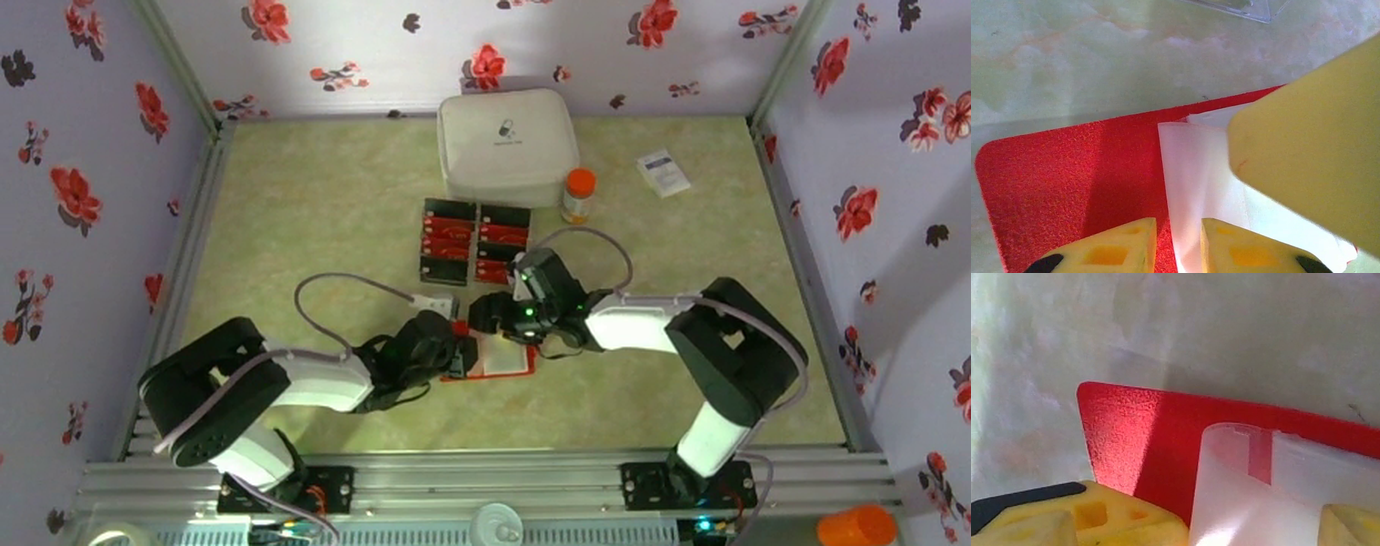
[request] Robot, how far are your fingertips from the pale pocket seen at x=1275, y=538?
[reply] 3.0 cm.
